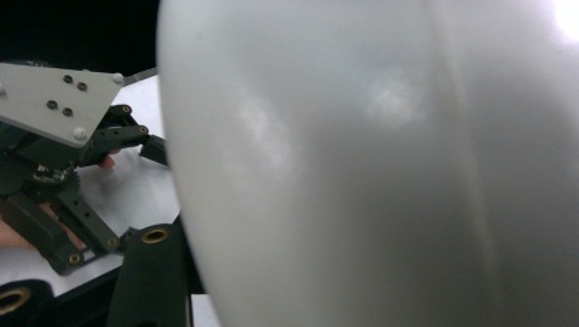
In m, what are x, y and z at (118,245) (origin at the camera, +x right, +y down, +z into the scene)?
(-0.114, 0.055, 0.197)

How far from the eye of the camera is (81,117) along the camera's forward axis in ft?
0.531

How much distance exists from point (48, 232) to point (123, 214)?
86 mm

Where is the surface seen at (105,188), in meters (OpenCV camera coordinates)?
(-0.169, 0.024, 0.272)

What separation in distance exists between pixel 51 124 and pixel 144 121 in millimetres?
178

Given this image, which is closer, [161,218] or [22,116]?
[22,116]

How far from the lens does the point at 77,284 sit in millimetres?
221

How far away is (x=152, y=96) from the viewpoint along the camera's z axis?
34.7cm

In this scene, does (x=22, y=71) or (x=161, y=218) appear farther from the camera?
(x=161, y=218)

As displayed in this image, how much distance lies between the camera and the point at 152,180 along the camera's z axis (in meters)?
0.277

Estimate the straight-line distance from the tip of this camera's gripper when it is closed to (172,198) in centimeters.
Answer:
19.1

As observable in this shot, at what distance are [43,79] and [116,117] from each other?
8.9 centimetres

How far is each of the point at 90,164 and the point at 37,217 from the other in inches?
3.89

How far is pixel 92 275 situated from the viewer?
0.738 ft

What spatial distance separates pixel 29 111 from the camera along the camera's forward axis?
0.146 metres

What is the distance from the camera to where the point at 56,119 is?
153 mm

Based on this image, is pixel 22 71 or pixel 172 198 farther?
pixel 172 198

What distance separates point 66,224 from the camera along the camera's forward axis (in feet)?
0.633

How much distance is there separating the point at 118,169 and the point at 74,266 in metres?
0.127

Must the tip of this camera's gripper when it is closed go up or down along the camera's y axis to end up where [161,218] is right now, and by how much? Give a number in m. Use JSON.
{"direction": "down", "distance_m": 0.041}

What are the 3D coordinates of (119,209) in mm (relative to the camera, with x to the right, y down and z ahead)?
(-149, 41, 259)

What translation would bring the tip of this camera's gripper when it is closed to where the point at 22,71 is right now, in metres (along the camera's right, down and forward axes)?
(-0.148, -0.055, 0.042)

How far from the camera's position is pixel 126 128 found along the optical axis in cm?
24.4

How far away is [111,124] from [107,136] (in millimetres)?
22
